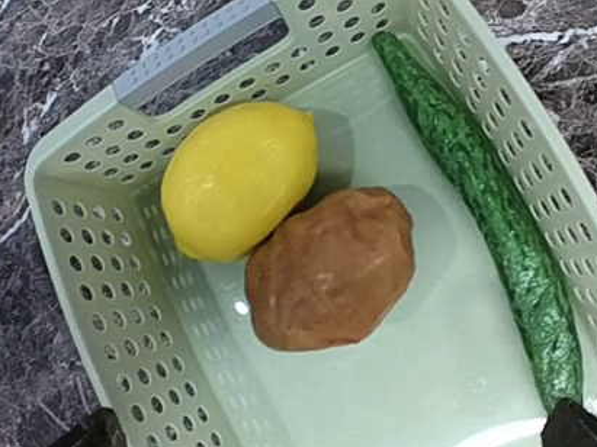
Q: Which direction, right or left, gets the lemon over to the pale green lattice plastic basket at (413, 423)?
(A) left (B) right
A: B
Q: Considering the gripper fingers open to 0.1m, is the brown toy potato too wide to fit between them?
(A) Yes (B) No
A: B
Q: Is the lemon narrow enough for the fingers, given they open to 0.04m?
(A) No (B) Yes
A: A
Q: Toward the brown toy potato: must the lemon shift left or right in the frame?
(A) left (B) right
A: B
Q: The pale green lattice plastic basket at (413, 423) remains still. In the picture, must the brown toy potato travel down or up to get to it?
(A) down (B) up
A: A
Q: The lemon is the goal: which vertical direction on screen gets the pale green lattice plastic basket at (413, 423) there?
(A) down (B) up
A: B
